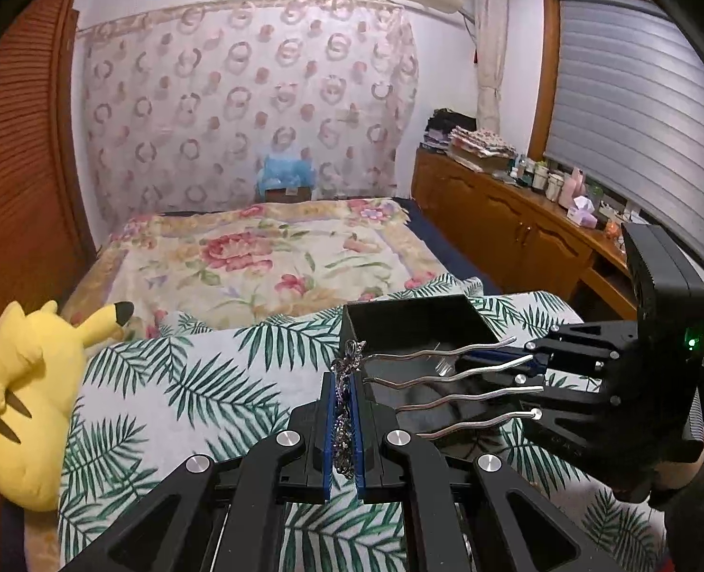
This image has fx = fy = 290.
The real-world distance between point column 338, row 91 and point column 344, row 249 is approximately 1.32 meters.
The distance from the camera to point column 338, row 91 is 1.64 meters.
Looking through the camera, point column 344, row 249 is about 1.05 meters away.
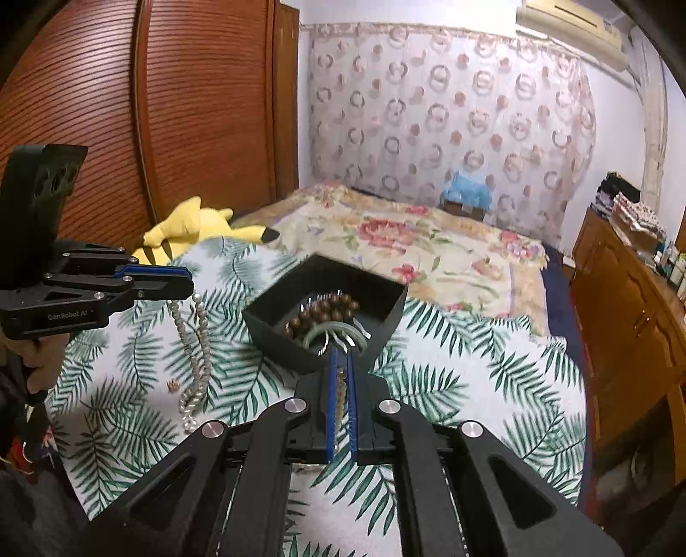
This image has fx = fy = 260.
The real-world distance between point column 287, row 82 and point column 167, row 203 is approximately 1.61 meters.
The distance from the camera to point column 250, row 399 is 0.23 meters.
Looking through the camera, point column 522, row 121 is about 1.23 meters away.
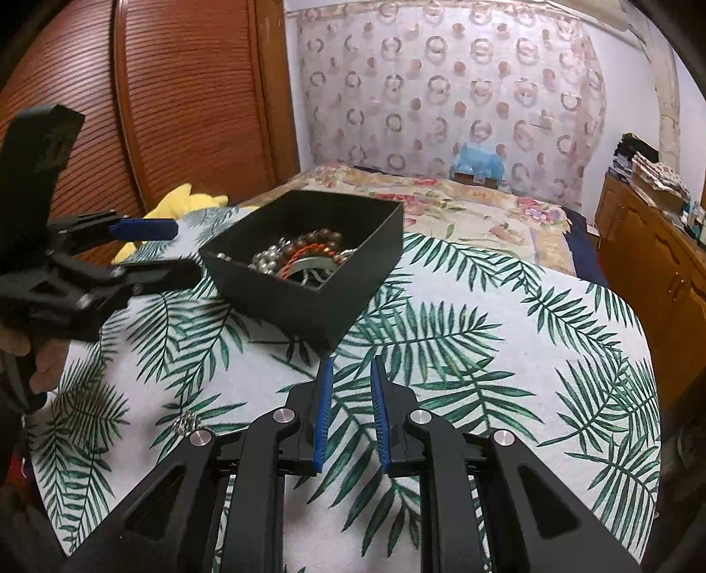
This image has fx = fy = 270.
The real-world distance between point column 333, row 398 and point column 472, row 357 is approximately 0.10 meters.
The distance from the camera to point column 357, row 294 is 0.19 meters.
Looking through the camera, point column 333, row 398 is about 0.16 meters away.
